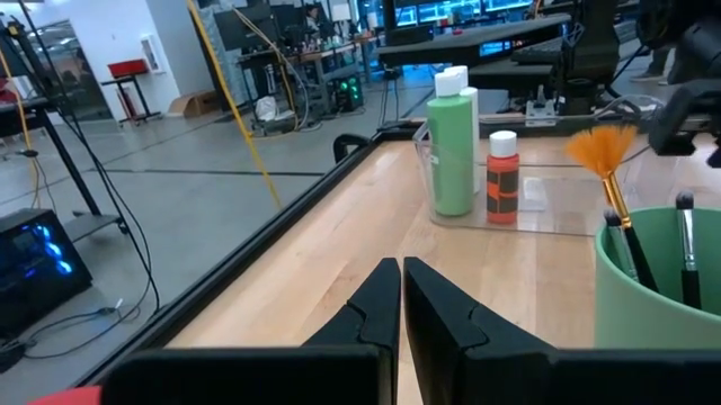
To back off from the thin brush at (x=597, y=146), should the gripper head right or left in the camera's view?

Left

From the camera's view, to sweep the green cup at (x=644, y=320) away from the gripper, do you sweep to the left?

No

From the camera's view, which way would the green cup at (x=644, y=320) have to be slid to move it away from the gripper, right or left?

Right

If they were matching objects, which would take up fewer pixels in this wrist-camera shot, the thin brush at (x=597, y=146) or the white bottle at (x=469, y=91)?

The white bottle

